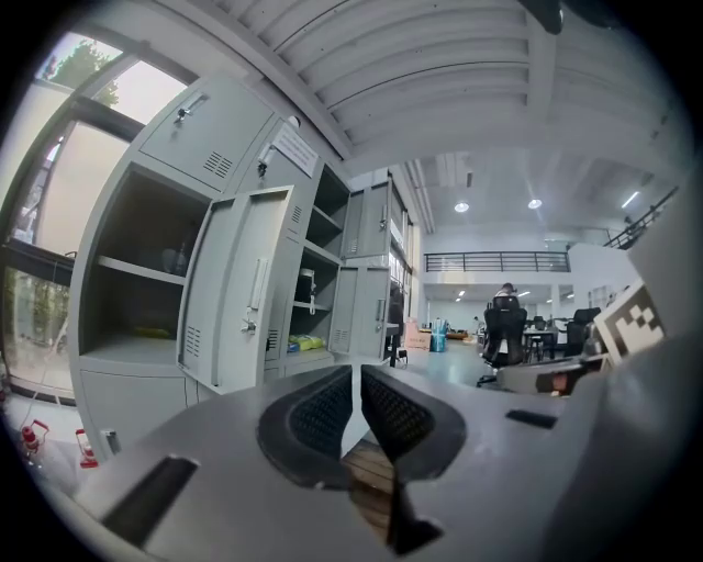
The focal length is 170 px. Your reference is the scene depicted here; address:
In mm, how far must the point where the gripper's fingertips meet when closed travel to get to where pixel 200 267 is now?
415

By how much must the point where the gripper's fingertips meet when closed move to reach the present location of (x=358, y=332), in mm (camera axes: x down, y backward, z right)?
(167, -598, 14)

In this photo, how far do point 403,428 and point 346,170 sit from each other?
2015 millimetres

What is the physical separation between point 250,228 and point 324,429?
350 millimetres

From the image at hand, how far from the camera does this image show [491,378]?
1617 mm

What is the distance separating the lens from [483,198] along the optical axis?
12.701ft

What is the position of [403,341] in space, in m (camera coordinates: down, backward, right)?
(1.646, -4.281, 1.366)

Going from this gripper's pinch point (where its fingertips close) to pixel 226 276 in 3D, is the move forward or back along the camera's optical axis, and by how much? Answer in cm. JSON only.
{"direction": "forward", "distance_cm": 16.1}

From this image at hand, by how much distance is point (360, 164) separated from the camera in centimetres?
151.0

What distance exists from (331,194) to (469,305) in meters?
6.000

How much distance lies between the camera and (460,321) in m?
5.092

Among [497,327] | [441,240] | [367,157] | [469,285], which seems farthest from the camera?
[441,240]

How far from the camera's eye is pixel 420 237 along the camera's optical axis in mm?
5600

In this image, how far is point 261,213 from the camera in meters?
0.298

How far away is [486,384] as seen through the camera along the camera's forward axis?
1583 millimetres

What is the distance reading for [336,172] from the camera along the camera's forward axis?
766 mm

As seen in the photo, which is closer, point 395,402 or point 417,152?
point 395,402

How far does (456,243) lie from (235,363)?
22.014 feet

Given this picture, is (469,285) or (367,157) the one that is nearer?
(367,157)

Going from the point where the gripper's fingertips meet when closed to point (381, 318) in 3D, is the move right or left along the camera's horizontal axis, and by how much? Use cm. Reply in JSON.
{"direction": "right", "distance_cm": 11.2}

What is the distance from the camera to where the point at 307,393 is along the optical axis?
0.218ft

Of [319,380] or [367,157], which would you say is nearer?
[319,380]

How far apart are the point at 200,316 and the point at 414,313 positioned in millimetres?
5373

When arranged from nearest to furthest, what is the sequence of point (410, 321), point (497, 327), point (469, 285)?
point (497, 327)
point (410, 321)
point (469, 285)

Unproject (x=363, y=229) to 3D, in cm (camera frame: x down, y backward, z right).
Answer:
(-25.2, -77.7, 4.5)

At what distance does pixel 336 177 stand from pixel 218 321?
2.694ft

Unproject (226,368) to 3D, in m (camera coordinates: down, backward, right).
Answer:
(0.156, -0.235, -0.229)
